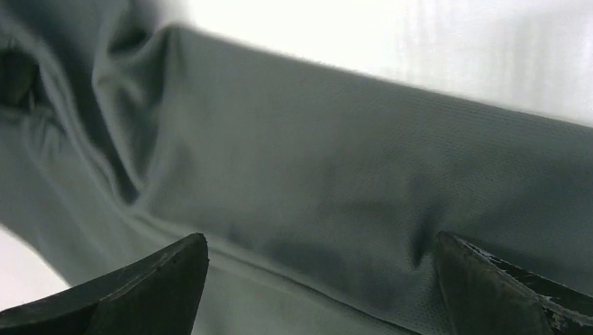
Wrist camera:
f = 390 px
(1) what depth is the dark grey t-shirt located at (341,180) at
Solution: 15.8 cm
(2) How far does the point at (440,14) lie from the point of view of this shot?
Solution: 13.2 cm
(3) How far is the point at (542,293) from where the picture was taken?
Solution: 8.1 cm
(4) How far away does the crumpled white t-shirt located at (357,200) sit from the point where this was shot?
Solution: I can't spot any crumpled white t-shirt.
